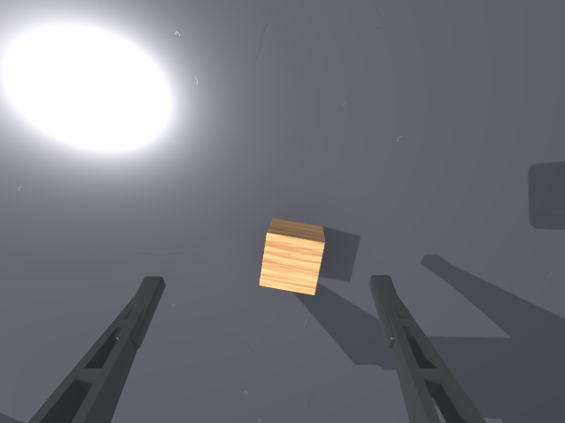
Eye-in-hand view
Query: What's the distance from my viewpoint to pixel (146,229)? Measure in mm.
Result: 200 millimetres
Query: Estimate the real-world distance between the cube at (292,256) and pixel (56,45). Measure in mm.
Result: 186 millimetres
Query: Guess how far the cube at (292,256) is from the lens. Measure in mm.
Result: 163 millimetres
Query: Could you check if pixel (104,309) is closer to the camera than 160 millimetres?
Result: nope
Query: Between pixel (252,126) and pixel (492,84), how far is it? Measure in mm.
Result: 135 millimetres
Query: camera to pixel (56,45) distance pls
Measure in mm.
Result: 177 millimetres
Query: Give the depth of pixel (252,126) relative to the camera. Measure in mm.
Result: 179 millimetres
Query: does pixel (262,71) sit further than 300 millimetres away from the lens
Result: nope
